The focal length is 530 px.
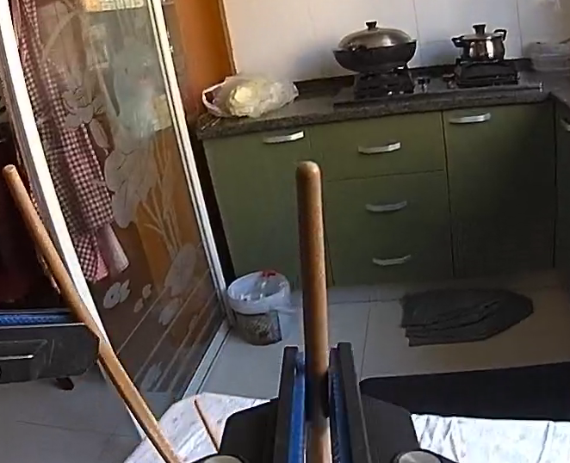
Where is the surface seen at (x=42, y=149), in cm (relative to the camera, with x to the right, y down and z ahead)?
(-56.5, -19.1, 113.6)

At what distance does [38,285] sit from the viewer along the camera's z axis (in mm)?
1745

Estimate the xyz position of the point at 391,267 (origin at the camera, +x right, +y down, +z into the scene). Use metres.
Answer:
(0.408, 0.137, 2.015)

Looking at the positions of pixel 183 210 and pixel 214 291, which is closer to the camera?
pixel 183 210

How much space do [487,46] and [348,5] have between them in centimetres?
64.7

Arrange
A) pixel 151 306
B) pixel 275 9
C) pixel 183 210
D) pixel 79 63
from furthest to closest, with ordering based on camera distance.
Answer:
1. pixel 275 9
2. pixel 183 210
3. pixel 151 306
4. pixel 79 63

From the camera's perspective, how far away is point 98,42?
1.368 metres

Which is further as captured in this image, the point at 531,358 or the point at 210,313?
the point at 210,313

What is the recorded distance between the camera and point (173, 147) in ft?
5.928

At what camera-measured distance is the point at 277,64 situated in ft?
7.562

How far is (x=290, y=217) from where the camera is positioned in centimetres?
200.6

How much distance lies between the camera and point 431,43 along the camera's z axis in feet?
6.969

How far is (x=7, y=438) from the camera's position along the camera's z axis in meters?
1.666

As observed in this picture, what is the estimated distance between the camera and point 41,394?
6.216ft

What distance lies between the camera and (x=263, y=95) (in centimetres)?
192.2

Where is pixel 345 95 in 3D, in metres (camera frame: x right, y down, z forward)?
(0.227, -0.517, 1.959)

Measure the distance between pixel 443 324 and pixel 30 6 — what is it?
1667mm

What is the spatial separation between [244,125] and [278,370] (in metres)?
0.880

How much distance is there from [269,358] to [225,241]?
51.5cm

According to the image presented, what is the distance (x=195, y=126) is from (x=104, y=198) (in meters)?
0.645

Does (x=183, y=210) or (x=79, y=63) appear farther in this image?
(x=183, y=210)

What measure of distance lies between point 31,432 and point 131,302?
760 mm

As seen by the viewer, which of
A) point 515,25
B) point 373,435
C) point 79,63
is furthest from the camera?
point 515,25
